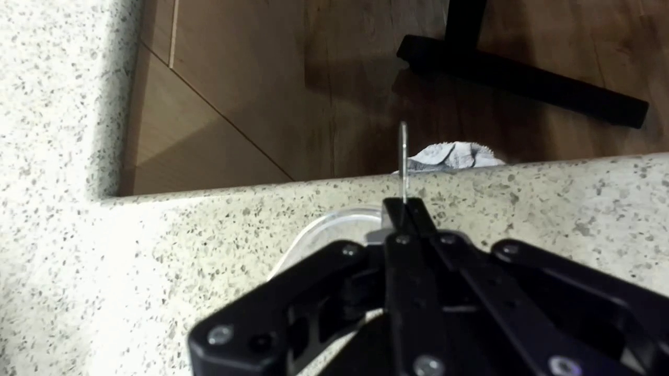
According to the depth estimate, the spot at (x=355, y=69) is 125.9 cm from the camera.
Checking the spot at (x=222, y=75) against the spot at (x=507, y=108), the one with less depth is the spot at (x=222, y=75).
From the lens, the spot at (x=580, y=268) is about 11.1 cm away.
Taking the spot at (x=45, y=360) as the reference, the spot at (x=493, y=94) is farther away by 89.0 cm.
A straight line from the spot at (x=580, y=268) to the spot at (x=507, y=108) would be 114.6 cm long.
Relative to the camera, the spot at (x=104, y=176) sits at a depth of 30.9 cm.
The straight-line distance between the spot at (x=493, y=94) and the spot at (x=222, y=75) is 86.9 cm.
